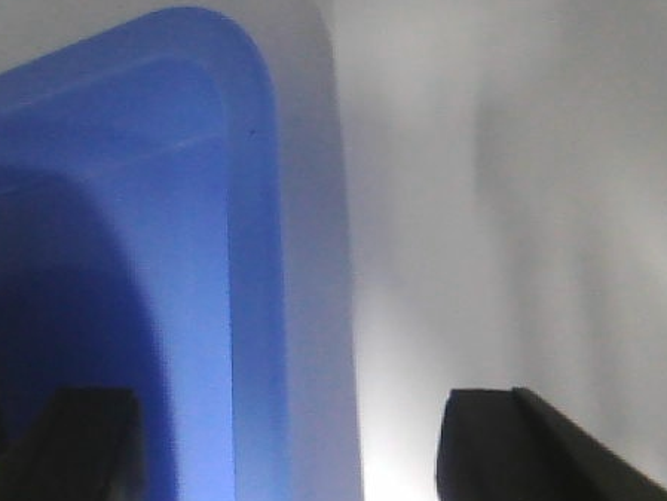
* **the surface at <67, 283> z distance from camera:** 0.223 meters
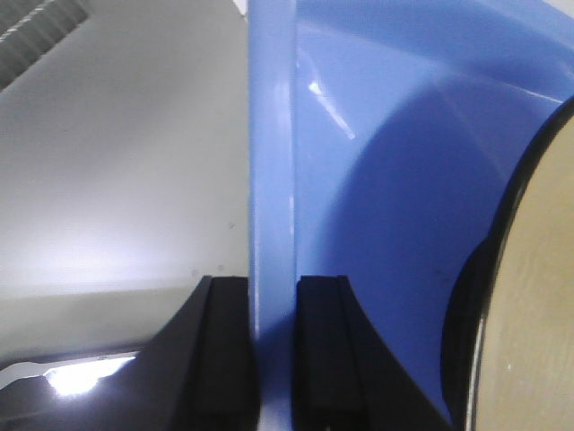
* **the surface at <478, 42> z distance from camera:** 0.182 meters
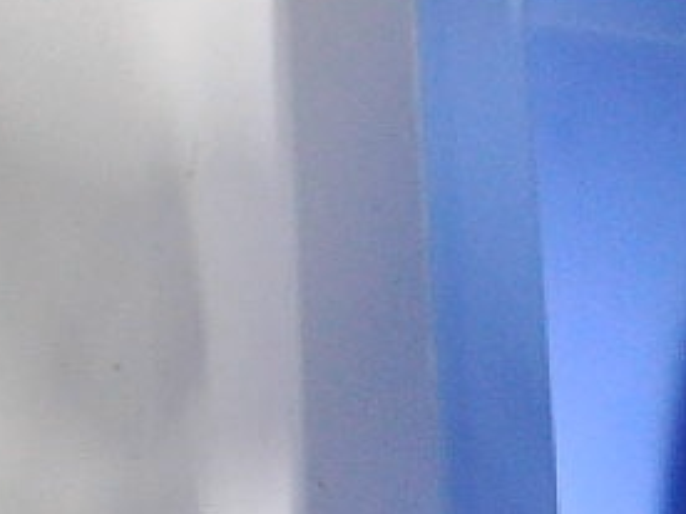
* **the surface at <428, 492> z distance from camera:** 0.161 meters
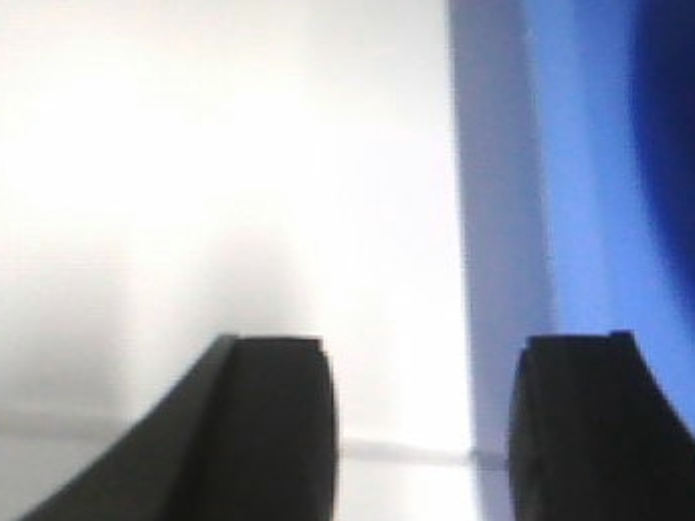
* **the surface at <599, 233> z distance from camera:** 0.217 meters
